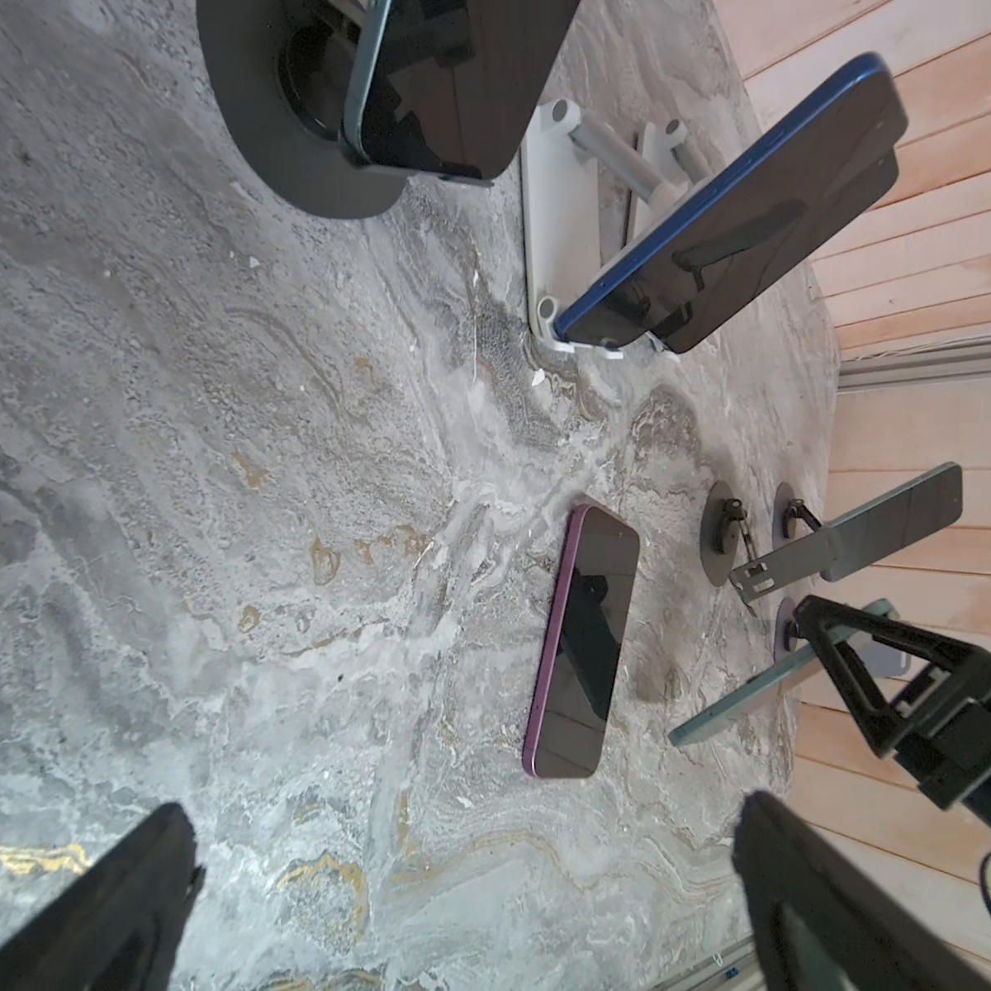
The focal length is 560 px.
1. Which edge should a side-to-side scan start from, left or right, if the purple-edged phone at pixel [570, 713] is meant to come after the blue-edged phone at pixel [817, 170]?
right
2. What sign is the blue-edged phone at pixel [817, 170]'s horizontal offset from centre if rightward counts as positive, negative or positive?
positive
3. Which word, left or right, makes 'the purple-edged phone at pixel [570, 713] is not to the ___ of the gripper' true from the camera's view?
left
